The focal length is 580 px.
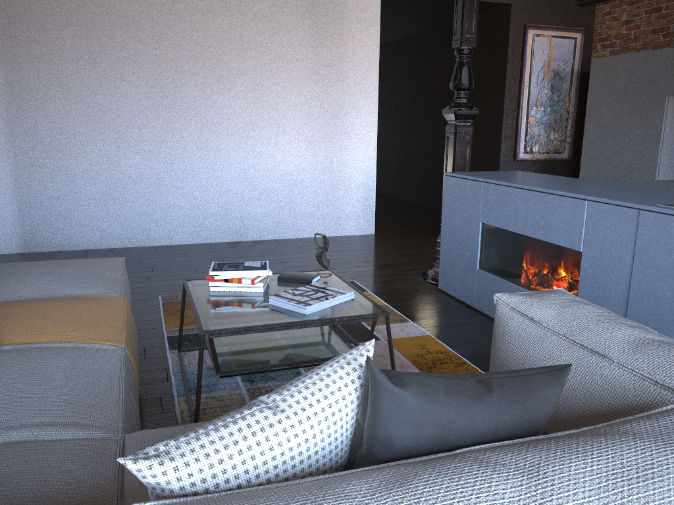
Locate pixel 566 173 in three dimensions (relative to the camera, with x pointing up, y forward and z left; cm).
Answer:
(98, 691, -272)

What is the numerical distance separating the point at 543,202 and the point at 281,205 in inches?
129

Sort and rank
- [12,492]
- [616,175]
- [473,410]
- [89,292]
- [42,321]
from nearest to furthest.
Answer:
[473,410]
[12,492]
[42,321]
[89,292]
[616,175]

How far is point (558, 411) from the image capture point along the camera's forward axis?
144 cm

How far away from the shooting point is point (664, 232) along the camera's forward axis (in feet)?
7.72

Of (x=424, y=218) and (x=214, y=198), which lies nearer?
(x=214, y=198)

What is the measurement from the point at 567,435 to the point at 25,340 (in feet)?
5.97

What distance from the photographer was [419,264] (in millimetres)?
4930

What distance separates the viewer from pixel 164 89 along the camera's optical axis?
528 cm

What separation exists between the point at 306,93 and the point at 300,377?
16.4ft

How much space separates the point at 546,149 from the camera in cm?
668

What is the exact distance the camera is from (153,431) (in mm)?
1531

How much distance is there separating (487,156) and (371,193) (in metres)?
1.62

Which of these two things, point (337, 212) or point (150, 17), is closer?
point (150, 17)

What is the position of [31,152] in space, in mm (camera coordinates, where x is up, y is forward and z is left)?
(900, 5042, 2641)

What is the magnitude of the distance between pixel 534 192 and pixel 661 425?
224cm

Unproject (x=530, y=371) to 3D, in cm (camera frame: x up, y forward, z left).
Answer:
(-23, 114, -38)

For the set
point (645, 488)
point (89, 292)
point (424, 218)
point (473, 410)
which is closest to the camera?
point (645, 488)

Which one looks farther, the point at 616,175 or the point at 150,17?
the point at 616,175

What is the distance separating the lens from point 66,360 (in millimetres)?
1887

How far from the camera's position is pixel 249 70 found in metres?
5.48

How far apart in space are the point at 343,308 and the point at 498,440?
4.66 feet

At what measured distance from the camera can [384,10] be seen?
261 inches
